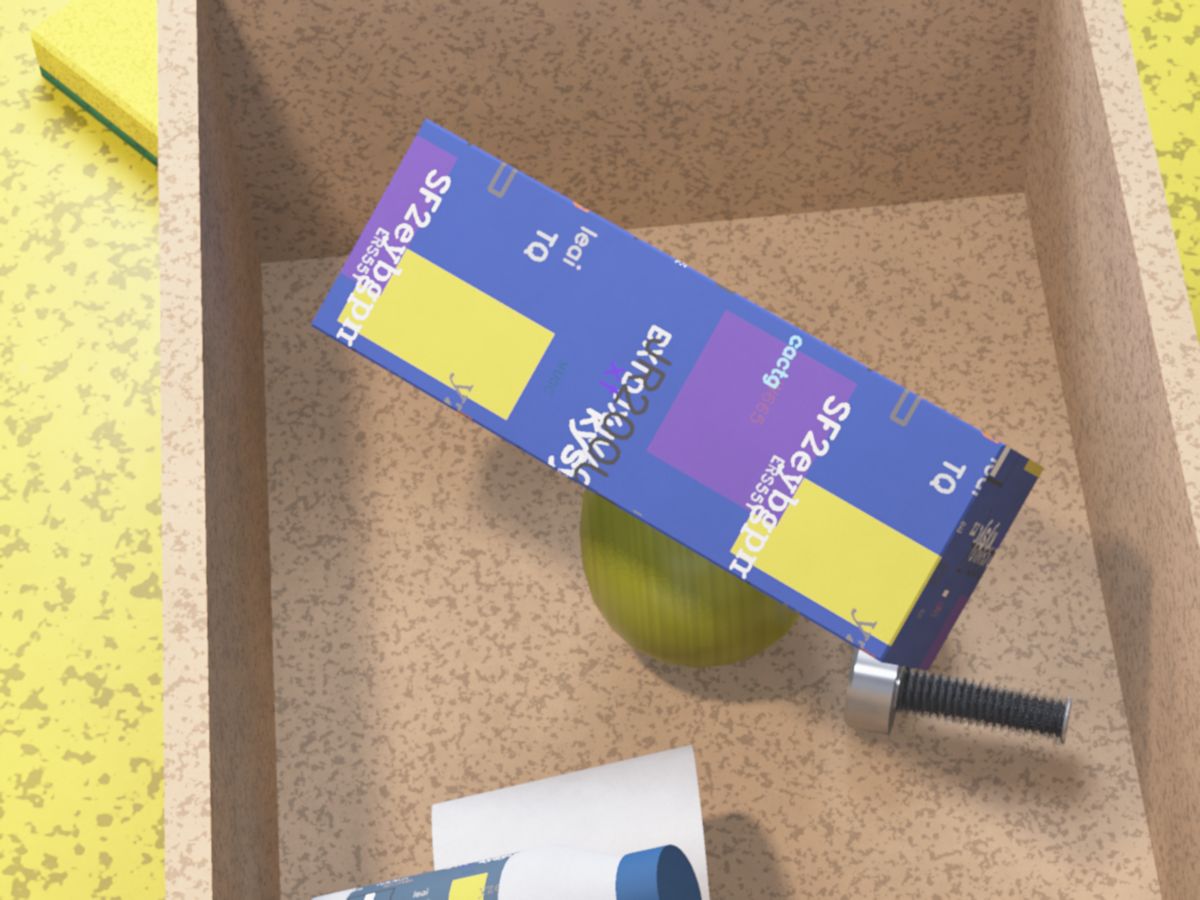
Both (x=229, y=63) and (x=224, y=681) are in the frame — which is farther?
(x=229, y=63)

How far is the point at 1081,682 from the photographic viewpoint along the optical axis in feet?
3.712

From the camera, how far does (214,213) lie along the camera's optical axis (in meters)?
1.092

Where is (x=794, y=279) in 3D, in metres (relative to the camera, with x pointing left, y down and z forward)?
(-0.069, -0.060, 1.232)

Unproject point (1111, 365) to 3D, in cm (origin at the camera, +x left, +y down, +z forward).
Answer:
(-16.0, -2.6, 108.6)

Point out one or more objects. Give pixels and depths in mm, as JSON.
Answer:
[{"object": "box", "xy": [677, 400], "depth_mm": 1006}]

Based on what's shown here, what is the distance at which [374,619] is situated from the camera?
115.8 centimetres

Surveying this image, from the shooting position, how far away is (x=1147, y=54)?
4.226 feet

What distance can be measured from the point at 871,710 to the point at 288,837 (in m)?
0.191

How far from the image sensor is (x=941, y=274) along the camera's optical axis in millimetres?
1230

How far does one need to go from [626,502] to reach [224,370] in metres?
0.148

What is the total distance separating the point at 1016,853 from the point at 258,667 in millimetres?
247

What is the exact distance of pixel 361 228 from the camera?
4.054ft

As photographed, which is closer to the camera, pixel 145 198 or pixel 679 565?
pixel 679 565

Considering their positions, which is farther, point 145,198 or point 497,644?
point 145,198

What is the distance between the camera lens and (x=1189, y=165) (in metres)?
1.257

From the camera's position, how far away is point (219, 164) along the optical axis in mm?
1124
